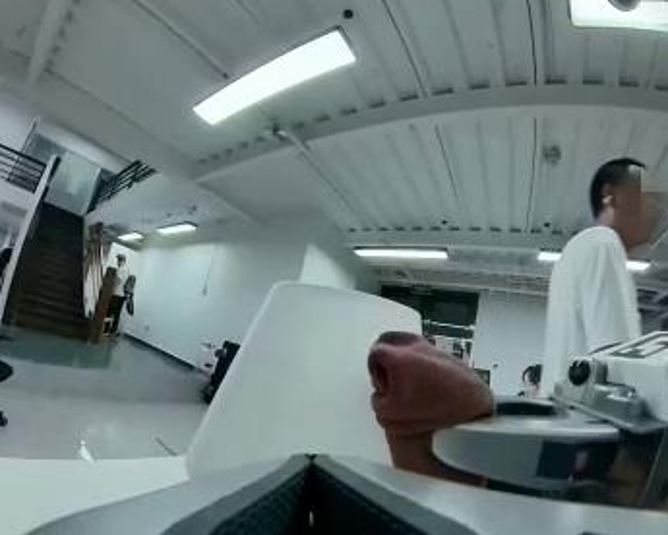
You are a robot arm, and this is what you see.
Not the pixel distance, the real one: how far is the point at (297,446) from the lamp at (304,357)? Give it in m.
0.06
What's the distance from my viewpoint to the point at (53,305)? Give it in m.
3.46
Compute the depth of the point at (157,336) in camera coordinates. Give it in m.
4.38
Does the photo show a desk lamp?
No.
